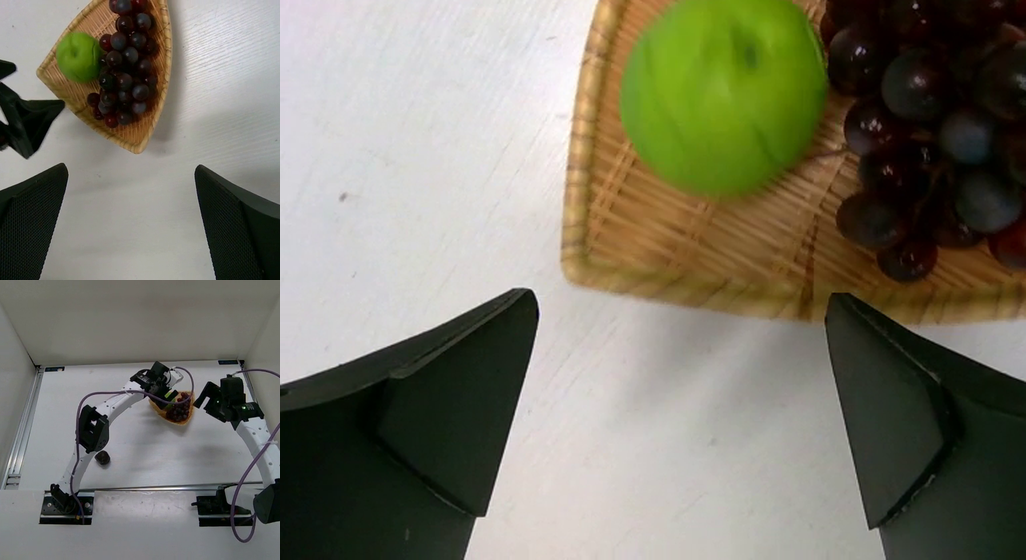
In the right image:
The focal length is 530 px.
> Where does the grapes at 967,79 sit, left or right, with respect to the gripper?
Right
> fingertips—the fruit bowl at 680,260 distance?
Approx. 6.5 cm
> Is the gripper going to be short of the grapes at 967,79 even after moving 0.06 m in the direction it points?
No
